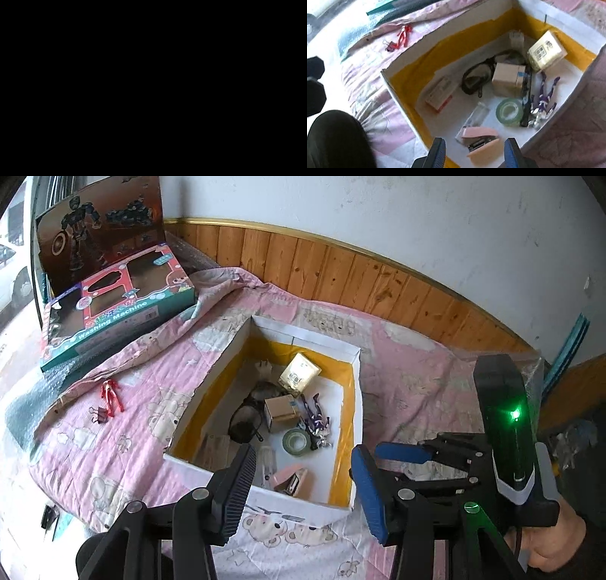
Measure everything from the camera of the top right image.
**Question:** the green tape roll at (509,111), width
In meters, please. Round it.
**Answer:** 0.05 meters

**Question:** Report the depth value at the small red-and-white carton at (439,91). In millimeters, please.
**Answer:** 358 millimeters

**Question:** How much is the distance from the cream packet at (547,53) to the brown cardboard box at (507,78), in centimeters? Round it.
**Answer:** 10 centimeters

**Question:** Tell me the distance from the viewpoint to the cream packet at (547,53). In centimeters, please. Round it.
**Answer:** 32 centimeters

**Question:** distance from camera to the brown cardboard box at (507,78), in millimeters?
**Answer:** 308 millimeters

